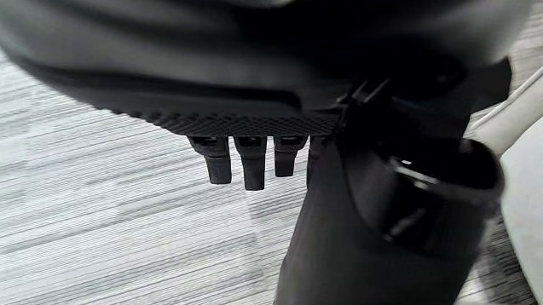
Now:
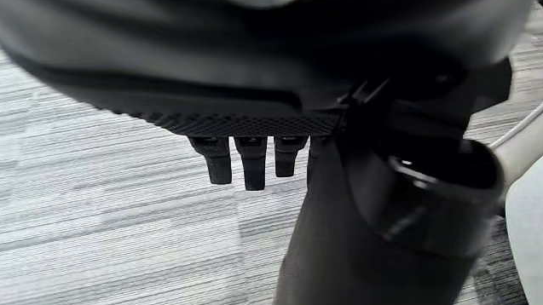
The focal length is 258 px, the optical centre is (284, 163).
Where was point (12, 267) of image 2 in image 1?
[37, 263]
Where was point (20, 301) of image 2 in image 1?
[49, 293]
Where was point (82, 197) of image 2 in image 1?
[95, 191]
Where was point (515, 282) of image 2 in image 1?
[507, 243]
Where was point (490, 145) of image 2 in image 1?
[485, 115]
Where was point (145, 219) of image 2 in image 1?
[159, 208]
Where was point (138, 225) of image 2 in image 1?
[153, 214]
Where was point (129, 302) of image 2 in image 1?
[154, 285]
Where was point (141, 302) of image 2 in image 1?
[165, 284]
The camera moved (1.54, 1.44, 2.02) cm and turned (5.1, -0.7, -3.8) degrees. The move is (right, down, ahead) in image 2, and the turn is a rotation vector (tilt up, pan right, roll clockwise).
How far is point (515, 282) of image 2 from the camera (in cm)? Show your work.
Same point in image 1: (507, 243)
Lens distortion: small
With the camera's turn undone = (507, 243) rotated by (-5.1, 0.7, 3.8) degrees = (514, 286)
Disparity in y = 286 - 282 = 4 px, too small to triangulate
Depth ~ 47.0 cm
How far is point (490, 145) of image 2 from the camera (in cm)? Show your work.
Same point in image 1: (485, 115)
Lens distortion: small
With the camera's turn undone = (485, 115) rotated by (-5.1, 0.7, 3.8) degrees = (490, 152)
Disparity in y = 152 - 145 = 7 px, too small to triangulate
Depth ~ 56.4 cm
